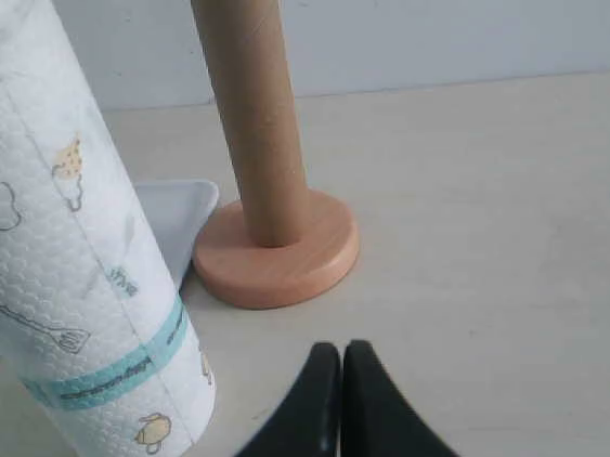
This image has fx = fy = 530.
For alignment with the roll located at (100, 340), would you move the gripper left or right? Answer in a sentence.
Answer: With the gripper as reference, the roll located at (100, 340) sits to the left.
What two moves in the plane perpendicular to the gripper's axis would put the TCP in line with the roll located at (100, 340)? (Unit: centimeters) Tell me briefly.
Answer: It's 10.7cm left and 5.5cm down.
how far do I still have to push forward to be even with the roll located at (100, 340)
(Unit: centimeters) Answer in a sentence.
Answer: For the fingertips to be even with the roll located at (100, 340), the arm must advance 10.9cm.
